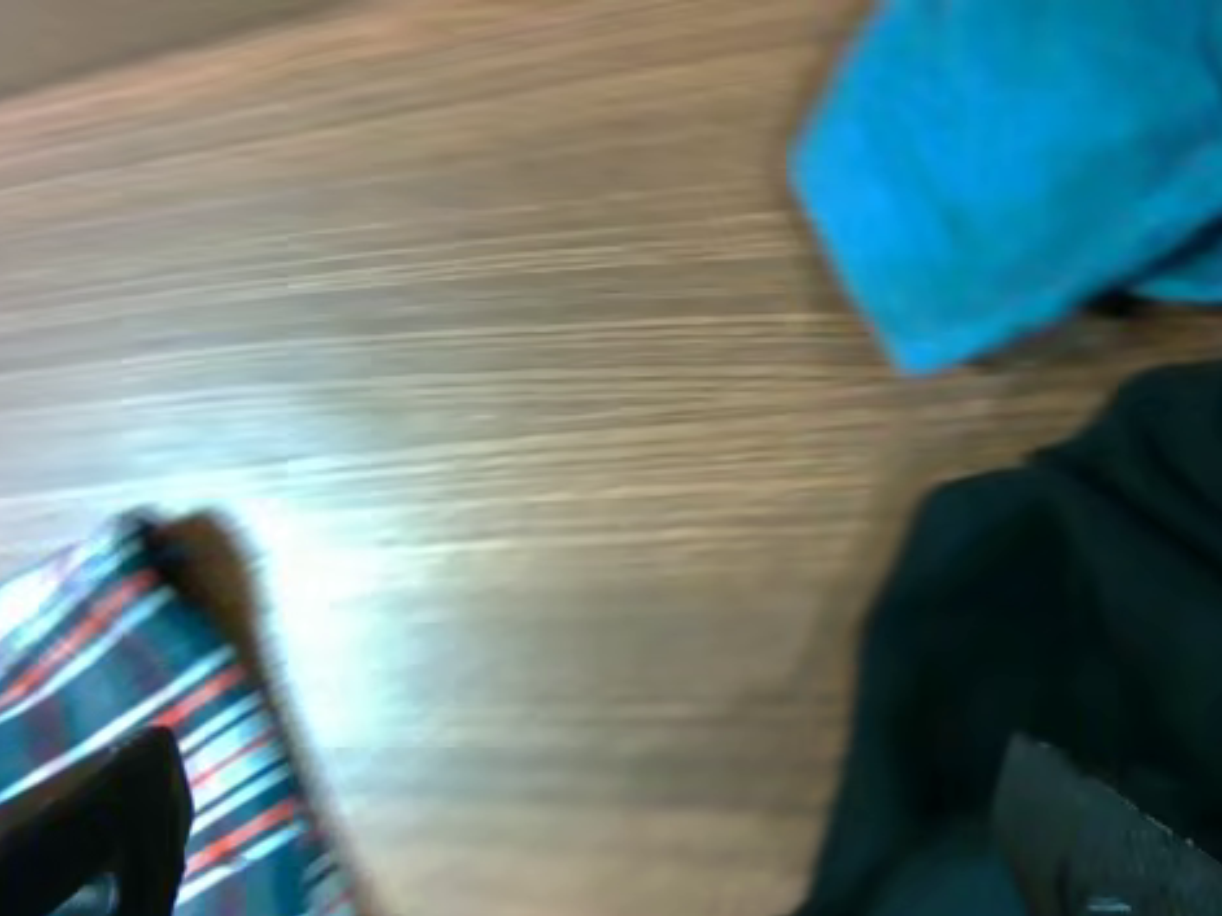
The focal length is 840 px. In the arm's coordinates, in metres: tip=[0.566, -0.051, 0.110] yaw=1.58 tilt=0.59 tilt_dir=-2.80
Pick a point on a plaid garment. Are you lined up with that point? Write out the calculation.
Plaid garment: at (81, 660)
Going straight down, the gripper lands at: (715, 662)
Error right in the picture ≈ -0.179 m
Error up in the picture ≈ -0.003 m
Picture right, in the arm's axes = (cos(yaw), sin(yaw)) = (cos(1.58), sin(1.58)) = (-0.009, 1.000)
Picture up, in the arm's axes = (-sin(yaw), cos(yaw)) = (-1.000, -0.009)
Move = error right × picture right + error up × picture up = -0.179 × (-0.009, 1.000) + (-0.003) × (-1.000, -0.009) = (0.005, -0.179) m
Target = tip + move = (0.566, -0.051) + (0.005, -0.179) = (0.571, -0.230) m
Distance to move = √(0.005² + (-0.179)²) = 0.179 m
Lined up (within 0.02 m)? 0.179 ≥ 0.02, so no
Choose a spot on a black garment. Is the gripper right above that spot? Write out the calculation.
Black garment: at (1166, 600)
Going straight down, the gripper lands at: (715, 662)
Error right in the picture ≈ 0.086 m
Error up in the picture ≈ 0.018 m
Picture right, in the arm's axes = (cos(yaw), sin(yaw)) = (cos(1.58), sin(1.58)) = (-0.009, 1.000)
Picture up, in the arm's axes = (-sin(yaw), cos(yaw)) = (-1.000, -0.009)
Move = error right × picture right + error up × picture up = 0.086 × (-0.009, 1.000) + 0.018 × (-1.000, -0.009) = (-0.019, 0.086) m
Target = tip + move = (0.566, -0.051) + (-0.019, 0.086) = (0.547, 0.035) m
Distance to move = √((-0.019)² + 0.086²) = 0.088 m
Lined up (within 0.02 m)? 0.088 ≥ 0.02, so no
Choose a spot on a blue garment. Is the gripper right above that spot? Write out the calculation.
Blue garment: at (1067, 151)
Going straight down, the gripper lands at: (715, 662)
Error right in the picture ≈ 0.080 m
Error up in the picture ≈ 0.113 m
Picture right, in the arm's axes = (cos(yaw), sin(yaw)) = (cos(1.58), sin(1.58)) = (-0.009, 1.000)
Picture up, in the arm's axes = (-sin(yaw), cos(yaw)) = (-1.000, -0.009)
Move = error right × picture right + error up × picture up = 0.080 × (-0.009, 1.000) + 0.113 × (-1.000, -0.009) = (-0.114, 0.079) m
Target = tip + move = (0.566, -0.051) + (-0.114, 0.079) = (0.452, 0.028) m
Distance to move = √((-0.114)² + 0.079²) = 0.139 m
Lined up (within 0.02 m)? 0.139 ≥ 0.02, so no
